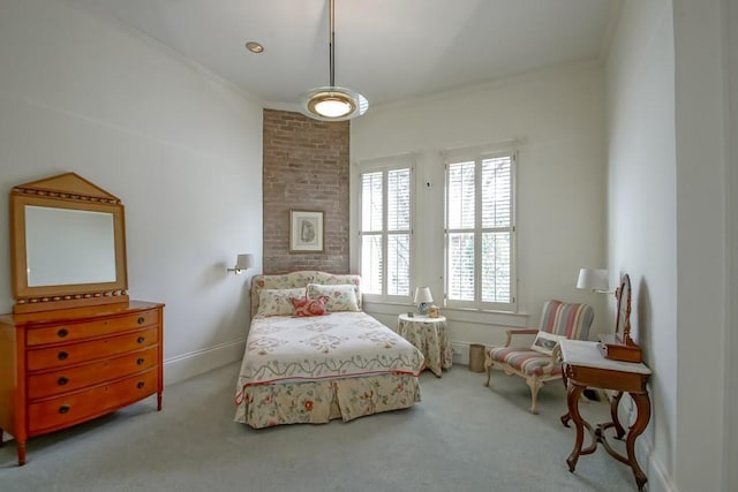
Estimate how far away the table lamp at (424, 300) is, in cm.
427.7
